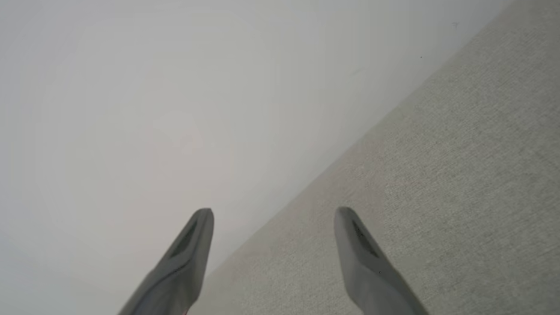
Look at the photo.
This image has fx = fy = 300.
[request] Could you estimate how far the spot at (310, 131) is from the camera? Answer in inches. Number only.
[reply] 22.1
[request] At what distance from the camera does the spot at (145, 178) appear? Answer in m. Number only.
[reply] 0.584
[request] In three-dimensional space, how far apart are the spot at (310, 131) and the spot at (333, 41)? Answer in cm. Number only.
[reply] 16.1
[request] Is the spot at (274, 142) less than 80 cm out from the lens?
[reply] yes
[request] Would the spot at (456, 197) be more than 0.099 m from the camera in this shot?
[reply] yes
